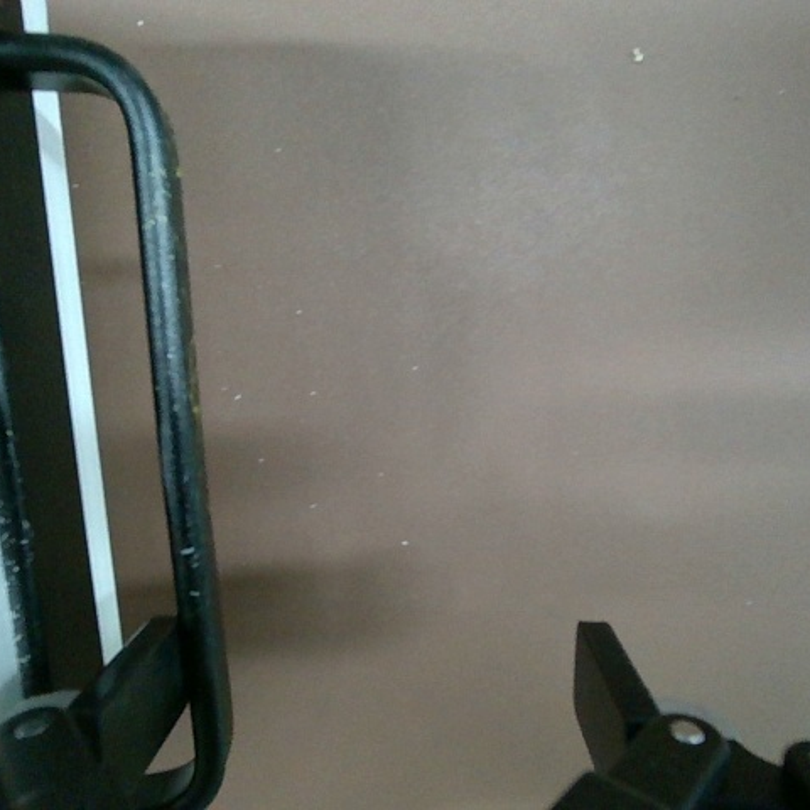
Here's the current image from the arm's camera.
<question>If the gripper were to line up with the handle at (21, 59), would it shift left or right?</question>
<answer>Left.</answer>
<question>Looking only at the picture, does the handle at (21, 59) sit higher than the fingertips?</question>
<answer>Yes.</answer>
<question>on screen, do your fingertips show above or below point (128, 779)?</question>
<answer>Above.</answer>
